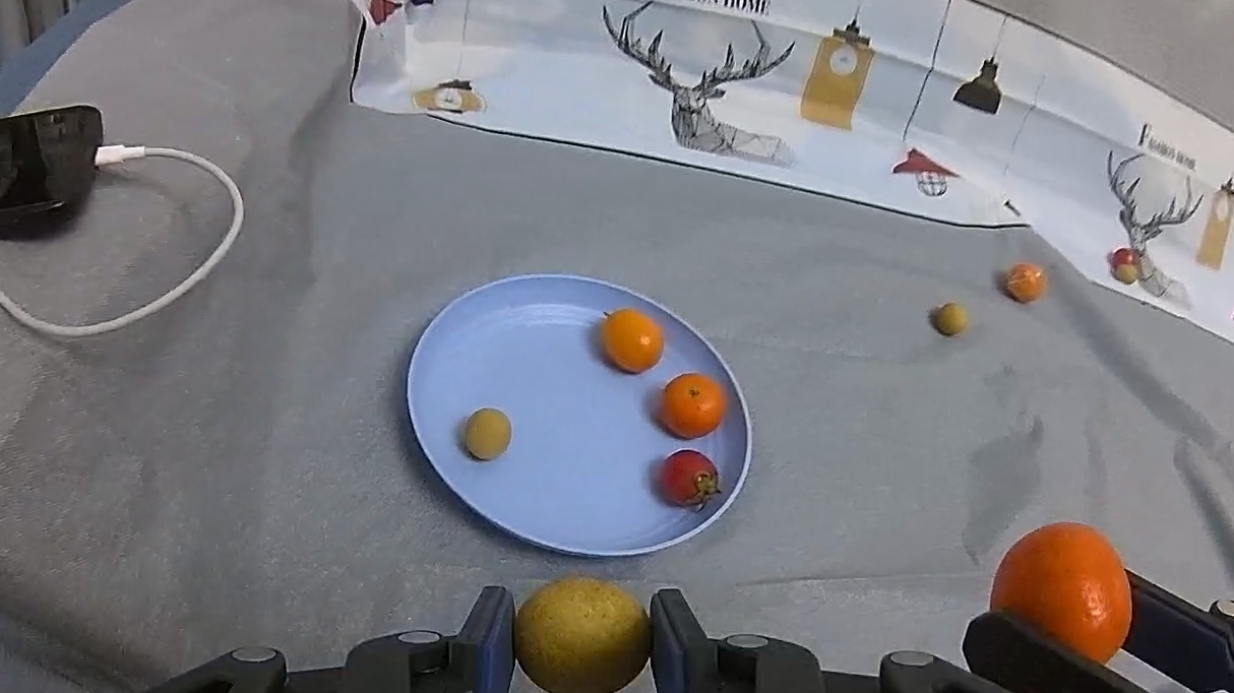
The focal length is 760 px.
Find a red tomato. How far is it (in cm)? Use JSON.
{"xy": [690, 477], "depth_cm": 40.2}
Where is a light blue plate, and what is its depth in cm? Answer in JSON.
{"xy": [505, 375], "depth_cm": 43.8}
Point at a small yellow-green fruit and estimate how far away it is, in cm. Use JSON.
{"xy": [582, 639], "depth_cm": 12.8}
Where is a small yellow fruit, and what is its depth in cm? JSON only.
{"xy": [486, 433], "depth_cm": 39.2}
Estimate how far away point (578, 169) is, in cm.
58.8
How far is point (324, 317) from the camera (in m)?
0.44
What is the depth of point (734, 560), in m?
0.40
